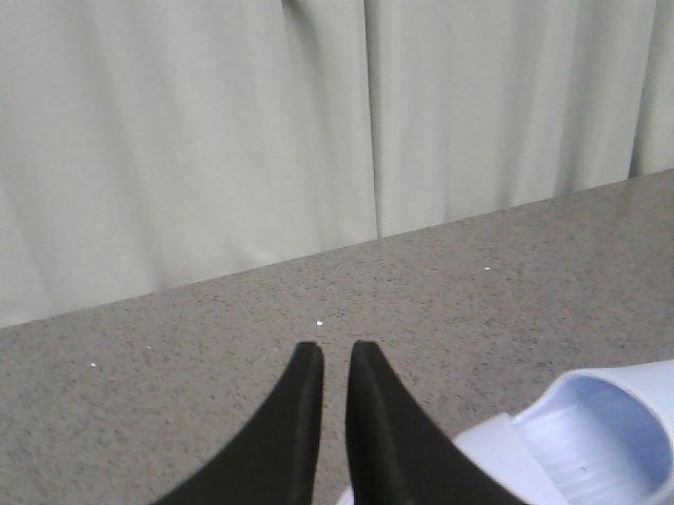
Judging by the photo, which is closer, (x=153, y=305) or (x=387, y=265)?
(x=153, y=305)

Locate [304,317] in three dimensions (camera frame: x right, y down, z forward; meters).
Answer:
(-0.032, 0.083, 0.504)

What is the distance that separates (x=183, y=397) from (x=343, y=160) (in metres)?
0.285

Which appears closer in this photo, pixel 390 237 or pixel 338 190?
pixel 338 190

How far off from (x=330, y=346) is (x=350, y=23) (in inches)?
11.93

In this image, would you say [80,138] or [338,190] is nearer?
[80,138]

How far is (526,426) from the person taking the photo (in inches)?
13.18

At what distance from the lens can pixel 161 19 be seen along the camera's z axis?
44.4 centimetres

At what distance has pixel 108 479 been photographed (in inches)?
14.23

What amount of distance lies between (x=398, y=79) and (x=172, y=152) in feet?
0.785

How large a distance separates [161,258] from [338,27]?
0.293 m

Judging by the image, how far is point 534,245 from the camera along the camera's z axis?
60.4 cm

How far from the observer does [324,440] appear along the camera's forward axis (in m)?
0.382

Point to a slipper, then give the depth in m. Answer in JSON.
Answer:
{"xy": [599, 430], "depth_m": 0.321}

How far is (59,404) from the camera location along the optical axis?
0.420 metres

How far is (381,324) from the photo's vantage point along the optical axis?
0.490 meters

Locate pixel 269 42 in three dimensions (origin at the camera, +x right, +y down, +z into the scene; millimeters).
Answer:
(-62, -172, 474)

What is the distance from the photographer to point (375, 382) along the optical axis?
93 mm
